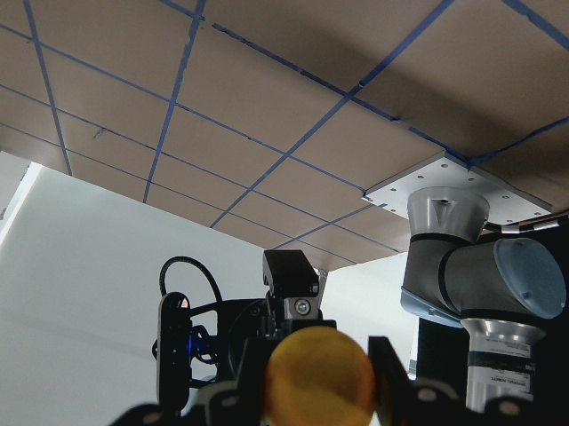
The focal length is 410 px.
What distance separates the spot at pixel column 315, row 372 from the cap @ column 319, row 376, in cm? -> Looks like 0.2 cm.
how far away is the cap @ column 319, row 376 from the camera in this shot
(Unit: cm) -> It's about 15.6 cm away.
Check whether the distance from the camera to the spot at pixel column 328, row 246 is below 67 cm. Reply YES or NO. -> NO
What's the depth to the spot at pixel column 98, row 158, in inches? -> Depth: 44.0 in.
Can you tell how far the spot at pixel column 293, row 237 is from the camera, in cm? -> Depth: 131.6 cm.
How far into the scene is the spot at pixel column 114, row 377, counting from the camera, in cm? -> I'd estimate 138.2 cm.
